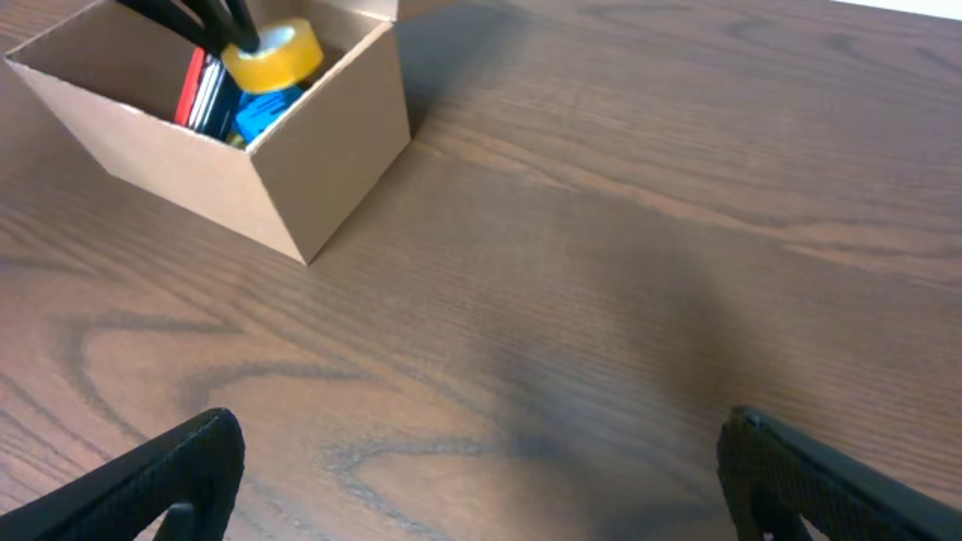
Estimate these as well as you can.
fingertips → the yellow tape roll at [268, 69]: 27.6 cm
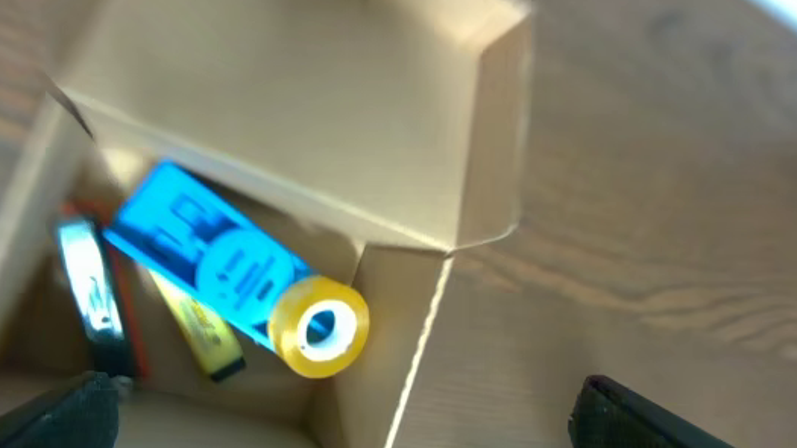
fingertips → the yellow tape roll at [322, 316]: 18.1 cm
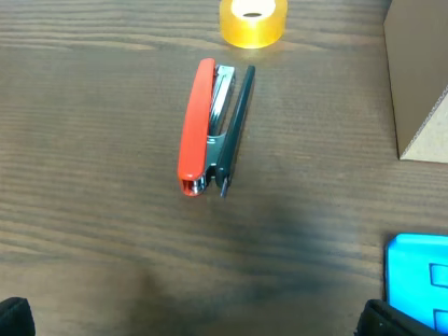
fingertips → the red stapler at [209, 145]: 12.8 cm
